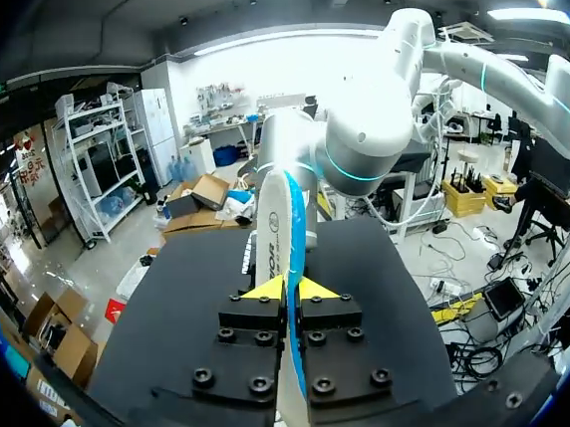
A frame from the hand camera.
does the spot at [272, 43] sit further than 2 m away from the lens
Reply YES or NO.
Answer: YES
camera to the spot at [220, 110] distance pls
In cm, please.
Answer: The camera is 410.0 cm from the spot at [220, 110].
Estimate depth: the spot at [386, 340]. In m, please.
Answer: The depth is 0.278 m.
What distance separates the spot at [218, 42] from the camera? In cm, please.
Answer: 311.5 cm or so.
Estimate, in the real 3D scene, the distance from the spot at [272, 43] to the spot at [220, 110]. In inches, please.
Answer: Around 74.6 in, point to point.
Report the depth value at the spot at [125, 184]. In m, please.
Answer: 2.609 m, roughly.
